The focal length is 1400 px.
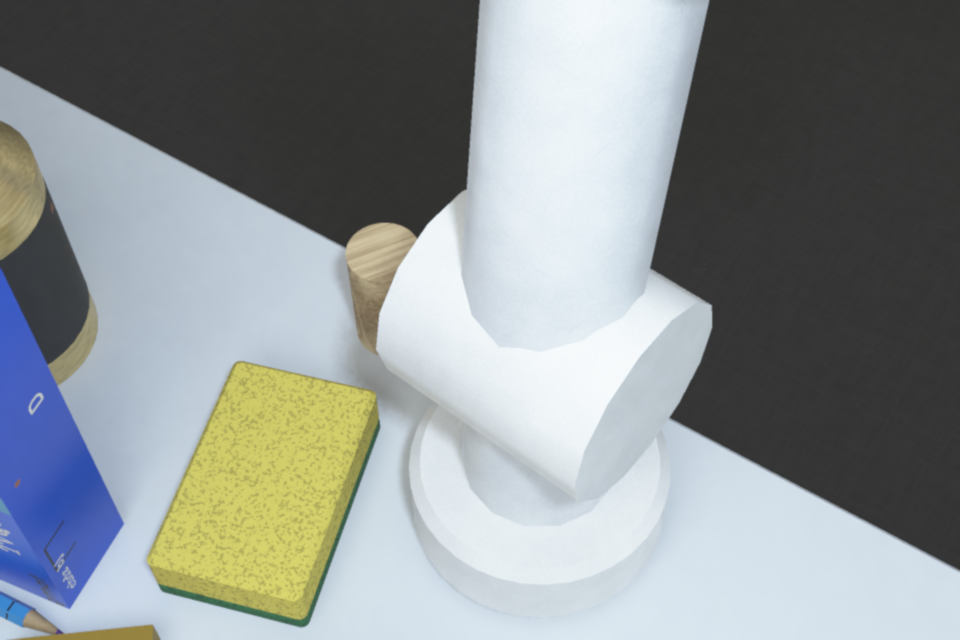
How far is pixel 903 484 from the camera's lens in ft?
4.606

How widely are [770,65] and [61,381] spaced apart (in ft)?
4.435

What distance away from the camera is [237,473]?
1.639 ft

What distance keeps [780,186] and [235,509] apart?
1243mm

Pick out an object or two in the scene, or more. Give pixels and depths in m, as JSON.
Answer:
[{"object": "sponge", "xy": [267, 494], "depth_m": 0.494}]

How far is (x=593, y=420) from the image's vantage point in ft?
1.267

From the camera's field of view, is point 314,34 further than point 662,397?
Yes

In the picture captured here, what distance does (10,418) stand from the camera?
41.9 centimetres

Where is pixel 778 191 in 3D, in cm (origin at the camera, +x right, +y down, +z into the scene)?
(34.8, -15.0, 162.9)

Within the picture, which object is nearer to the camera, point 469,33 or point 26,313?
point 26,313

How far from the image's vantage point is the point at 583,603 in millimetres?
485

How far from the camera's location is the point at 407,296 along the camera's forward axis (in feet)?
1.350

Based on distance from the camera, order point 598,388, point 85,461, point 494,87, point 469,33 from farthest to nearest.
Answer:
point 469,33 → point 85,461 → point 598,388 → point 494,87

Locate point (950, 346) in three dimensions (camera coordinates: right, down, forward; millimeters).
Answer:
(505, 28, 1500)

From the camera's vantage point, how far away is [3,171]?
0.481 m

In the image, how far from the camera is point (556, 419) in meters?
0.392

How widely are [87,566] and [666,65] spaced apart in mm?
294

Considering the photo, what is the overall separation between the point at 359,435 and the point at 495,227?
16.4cm
